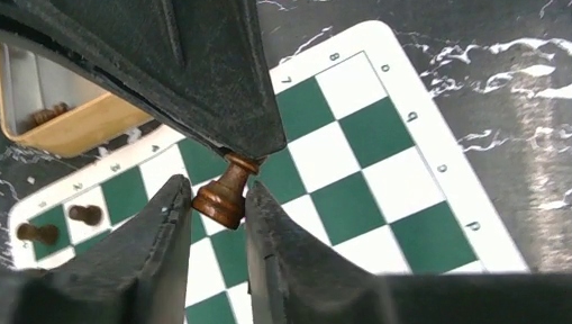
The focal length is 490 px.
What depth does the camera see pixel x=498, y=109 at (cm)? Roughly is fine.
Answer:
31 cm
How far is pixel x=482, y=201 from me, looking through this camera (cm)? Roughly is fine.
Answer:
30 cm
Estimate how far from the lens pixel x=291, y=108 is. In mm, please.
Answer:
339 mm
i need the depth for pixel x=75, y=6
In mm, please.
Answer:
111 mm
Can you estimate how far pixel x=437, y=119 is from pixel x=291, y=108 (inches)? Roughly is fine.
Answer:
4 in
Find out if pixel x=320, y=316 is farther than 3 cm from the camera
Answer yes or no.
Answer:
Yes
